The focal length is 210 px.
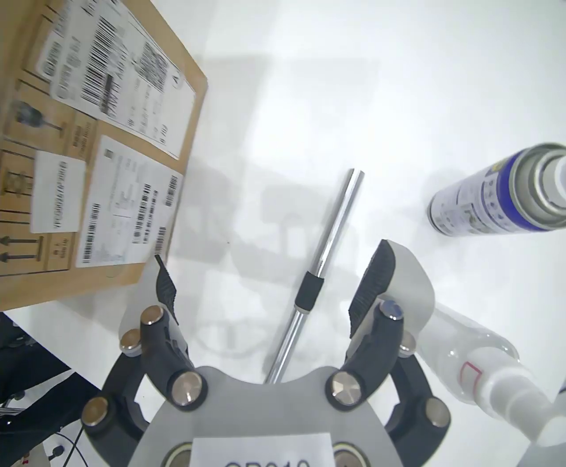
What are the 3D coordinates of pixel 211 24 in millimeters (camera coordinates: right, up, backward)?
(-80, 264, -241)

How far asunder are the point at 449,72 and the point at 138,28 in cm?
26.7

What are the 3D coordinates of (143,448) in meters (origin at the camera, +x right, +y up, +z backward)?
(-0.031, -0.048, -0.046)

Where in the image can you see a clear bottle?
(469, 349)

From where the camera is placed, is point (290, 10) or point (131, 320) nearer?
point (131, 320)

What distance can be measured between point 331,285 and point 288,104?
0.635 feet

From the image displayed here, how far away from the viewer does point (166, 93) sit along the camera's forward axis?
0.595ft

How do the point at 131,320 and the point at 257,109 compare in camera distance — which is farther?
the point at 257,109

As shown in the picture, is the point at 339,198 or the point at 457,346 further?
the point at 339,198

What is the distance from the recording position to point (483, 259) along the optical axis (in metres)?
0.18

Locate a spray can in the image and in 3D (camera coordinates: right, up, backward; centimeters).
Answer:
(495, 198), at (12.0, 2.1, -10.7)

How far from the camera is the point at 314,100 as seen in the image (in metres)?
0.21

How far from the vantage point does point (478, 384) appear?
0.279 ft

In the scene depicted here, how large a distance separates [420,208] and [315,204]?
97 mm

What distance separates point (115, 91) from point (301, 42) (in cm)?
19.4

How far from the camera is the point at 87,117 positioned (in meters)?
0.12

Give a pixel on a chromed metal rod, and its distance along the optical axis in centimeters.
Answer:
[326,248], 20.4 centimeters

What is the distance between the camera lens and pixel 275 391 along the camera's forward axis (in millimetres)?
55

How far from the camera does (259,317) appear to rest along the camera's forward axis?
0.23 m

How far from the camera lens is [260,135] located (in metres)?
0.23
